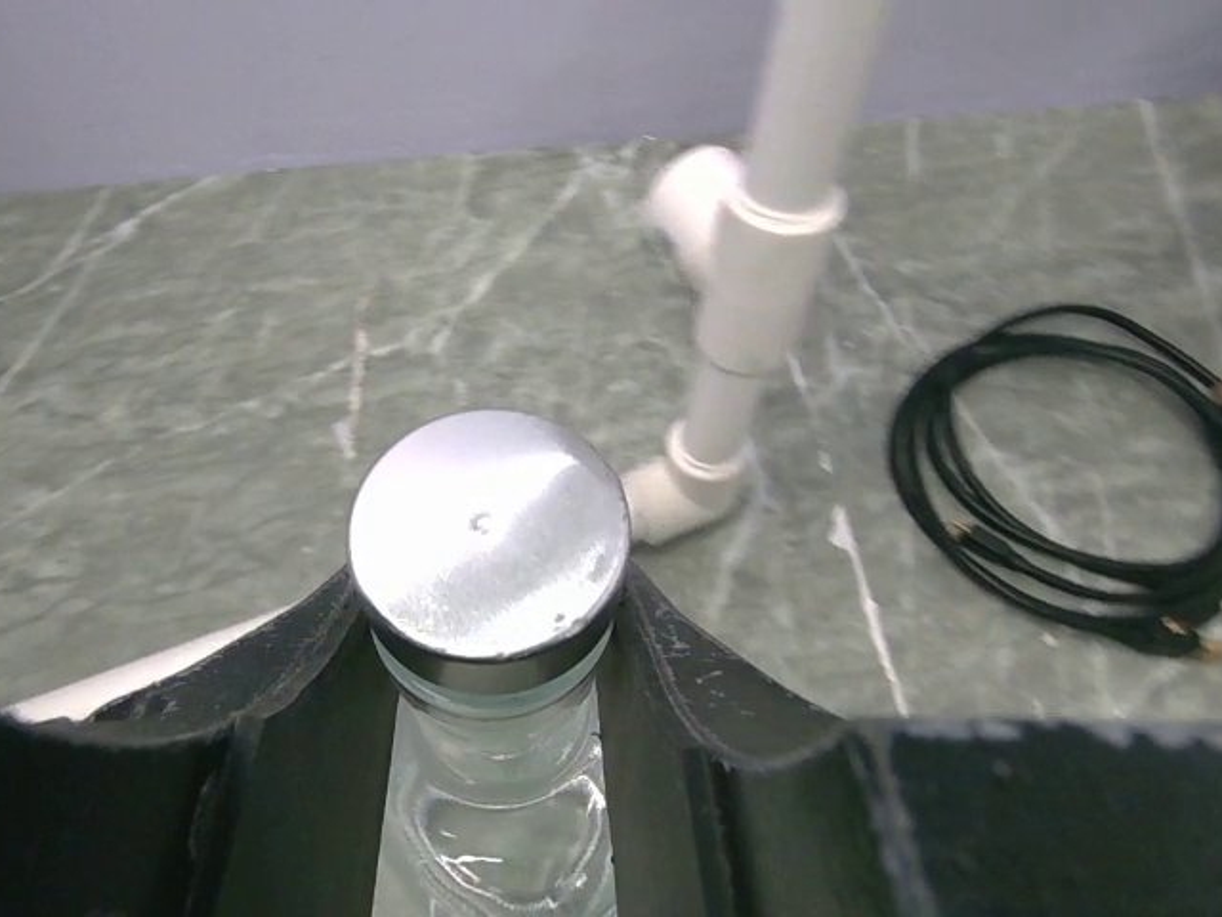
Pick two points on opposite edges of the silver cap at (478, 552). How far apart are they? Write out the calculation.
True size ≈ 3.1 cm
Edge pixels: (350, 552), (629, 552)
Apparent size = 629 − 350 = 279 px
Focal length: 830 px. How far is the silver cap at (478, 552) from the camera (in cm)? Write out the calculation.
Distance from the camera = focal length × true size ÷ apparent size = 830 × 3.1 ÷ 279 = 9.2 cm
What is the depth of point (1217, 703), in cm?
32.3
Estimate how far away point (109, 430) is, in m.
0.414
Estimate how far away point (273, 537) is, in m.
0.378
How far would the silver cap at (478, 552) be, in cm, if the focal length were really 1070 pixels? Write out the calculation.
Distance from the camera = focal length × true size ÷ apparent size = 1070 × 3.1 ÷ 279 = 11.9 cm
